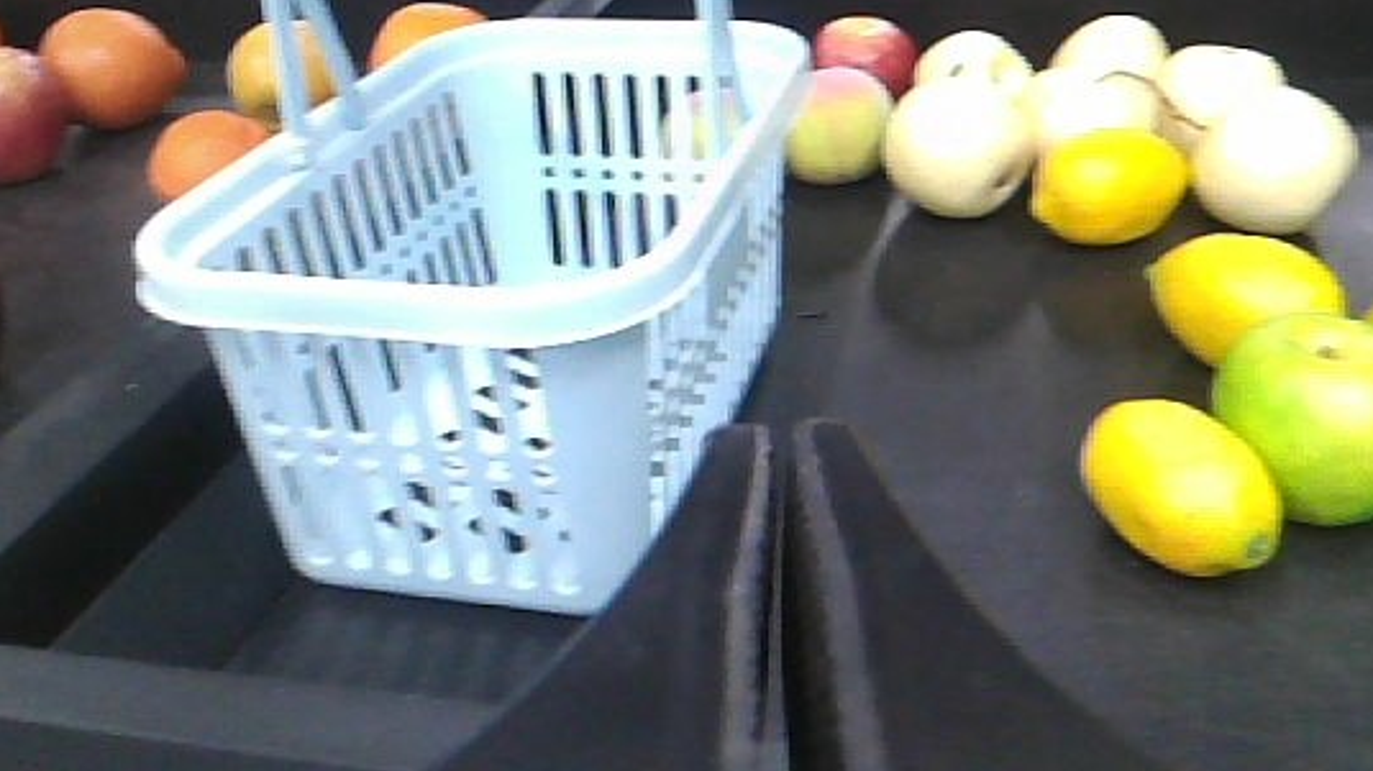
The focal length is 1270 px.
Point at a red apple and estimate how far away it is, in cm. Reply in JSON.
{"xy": [11, 98], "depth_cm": 87.0}
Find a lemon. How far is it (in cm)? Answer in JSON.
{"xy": [1171, 477], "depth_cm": 46.5}
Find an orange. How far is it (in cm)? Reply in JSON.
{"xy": [119, 67], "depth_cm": 95.0}
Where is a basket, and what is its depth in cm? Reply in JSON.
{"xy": [511, 452], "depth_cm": 43.3}
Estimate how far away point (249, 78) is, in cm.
90.7
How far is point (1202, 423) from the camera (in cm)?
48.5
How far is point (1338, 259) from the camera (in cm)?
68.4
